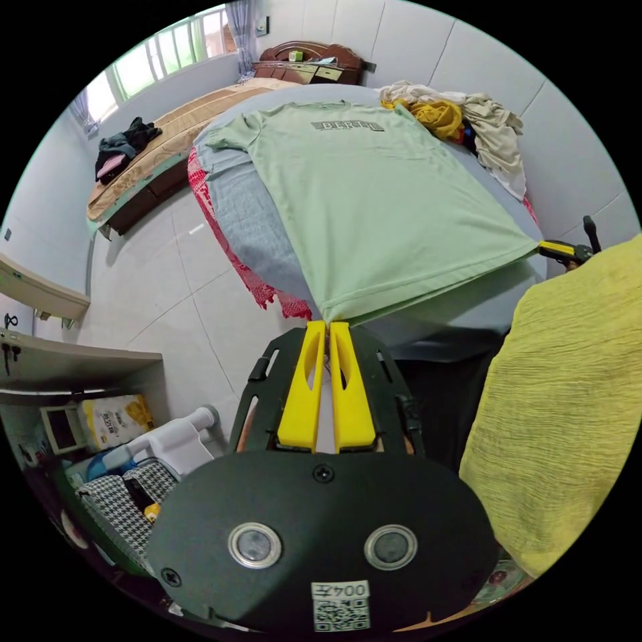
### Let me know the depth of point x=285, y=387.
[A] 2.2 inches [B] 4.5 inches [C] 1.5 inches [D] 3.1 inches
D

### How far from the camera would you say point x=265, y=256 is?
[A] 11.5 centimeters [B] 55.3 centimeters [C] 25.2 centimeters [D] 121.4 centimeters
C

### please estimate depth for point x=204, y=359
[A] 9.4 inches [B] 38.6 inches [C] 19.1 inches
B

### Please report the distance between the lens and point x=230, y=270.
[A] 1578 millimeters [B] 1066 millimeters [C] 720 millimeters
B

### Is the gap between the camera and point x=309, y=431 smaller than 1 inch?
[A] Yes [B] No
B

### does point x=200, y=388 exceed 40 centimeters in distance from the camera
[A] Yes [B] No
A

